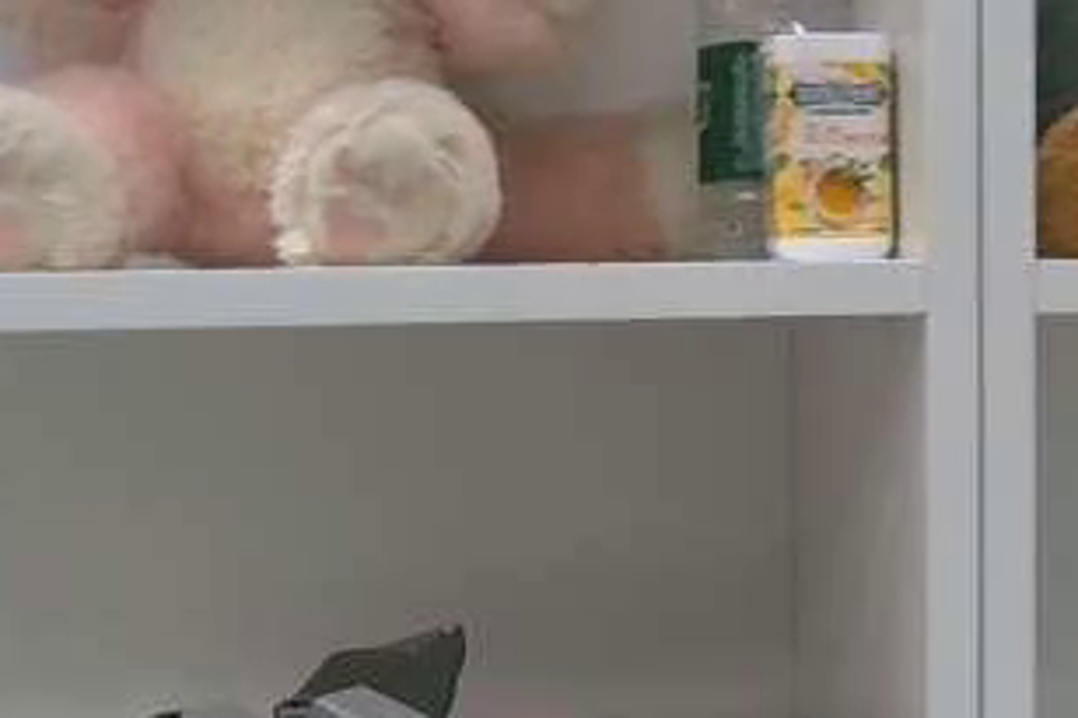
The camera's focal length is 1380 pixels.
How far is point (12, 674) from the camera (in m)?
0.648
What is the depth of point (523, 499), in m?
0.678
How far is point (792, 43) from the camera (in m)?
0.479
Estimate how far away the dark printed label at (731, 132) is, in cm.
53.4
